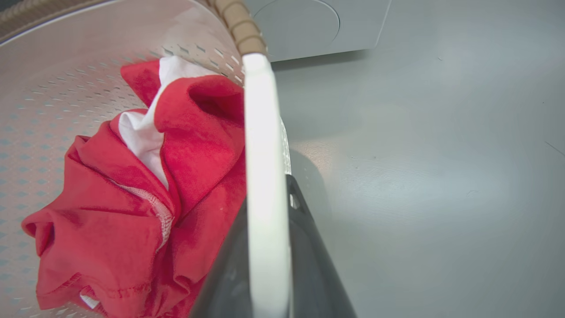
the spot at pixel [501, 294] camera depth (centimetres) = 17.4
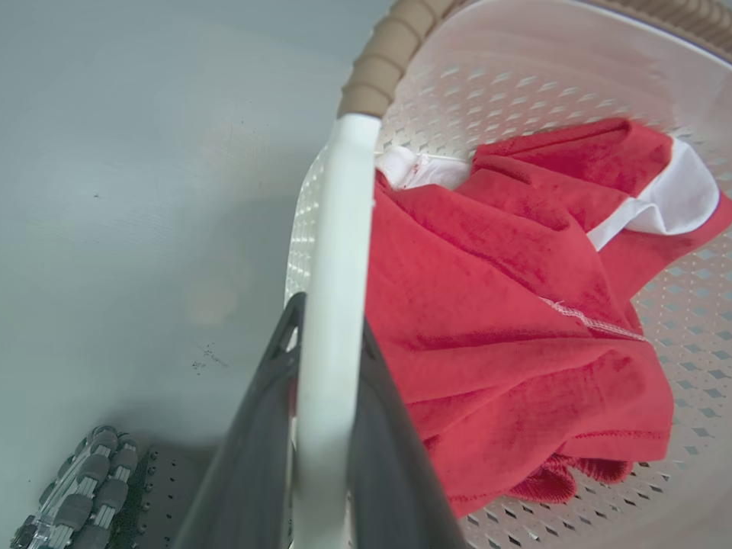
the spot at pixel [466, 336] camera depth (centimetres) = 15.9
